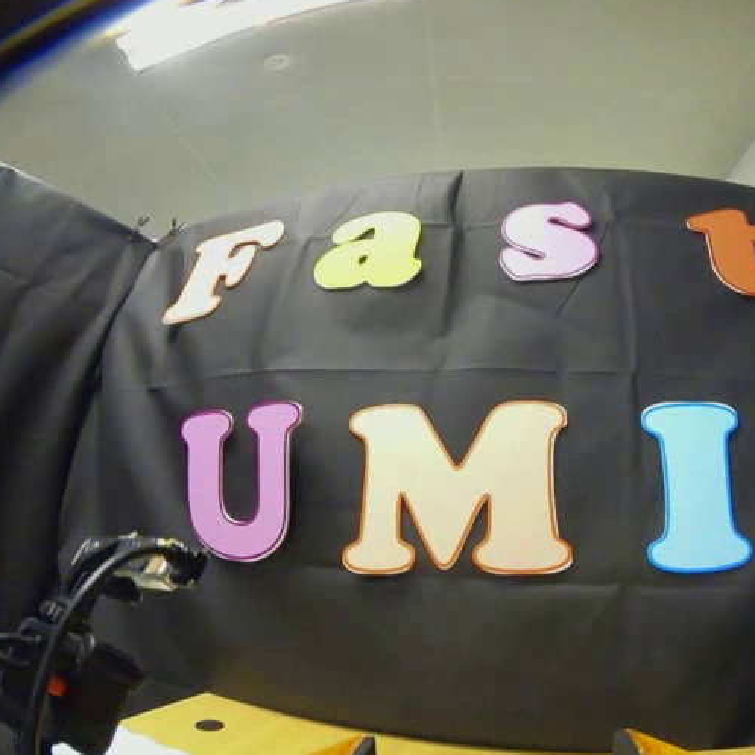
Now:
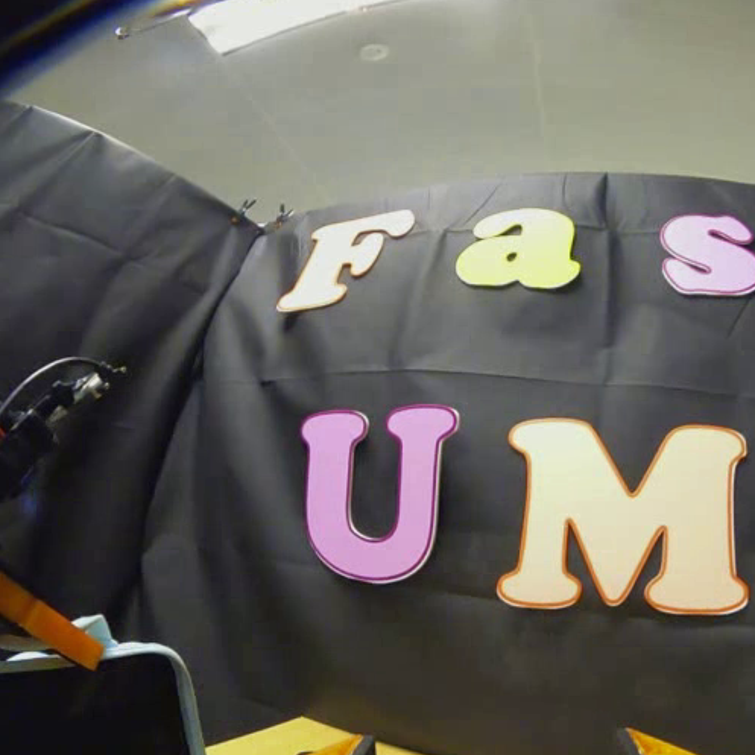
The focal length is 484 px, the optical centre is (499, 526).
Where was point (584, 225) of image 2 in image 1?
[430, 224]
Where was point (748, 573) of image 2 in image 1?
[571, 534]
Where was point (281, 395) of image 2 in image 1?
[166, 400]
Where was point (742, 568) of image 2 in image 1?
[564, 530]
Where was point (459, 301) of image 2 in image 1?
[315, 304]
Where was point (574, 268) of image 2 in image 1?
[417, 265]
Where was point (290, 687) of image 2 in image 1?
[190, 663]
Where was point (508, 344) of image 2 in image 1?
[355, 339]
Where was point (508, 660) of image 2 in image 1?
[362, 624]
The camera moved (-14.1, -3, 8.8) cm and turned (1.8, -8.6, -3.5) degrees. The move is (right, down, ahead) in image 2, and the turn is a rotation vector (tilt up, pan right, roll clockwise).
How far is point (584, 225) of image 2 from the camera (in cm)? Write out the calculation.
In image 1: (430, 224)
Lens distortion: too large to triangulate
Estimated depth ≈ 78.7 cm
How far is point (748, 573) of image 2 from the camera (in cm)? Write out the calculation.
In image 1: (571, 534)
Lens distortion: too large to triangulate
Estimated depth ≈ 63.5 cm
